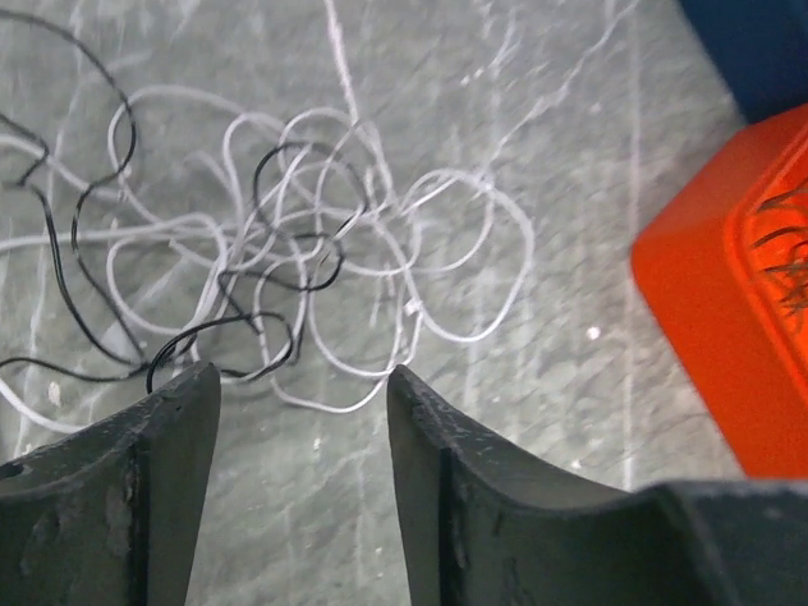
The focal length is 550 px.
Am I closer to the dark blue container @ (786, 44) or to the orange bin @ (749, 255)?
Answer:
orange bin
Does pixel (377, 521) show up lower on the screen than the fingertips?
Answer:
yes
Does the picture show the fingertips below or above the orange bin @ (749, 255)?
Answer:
below
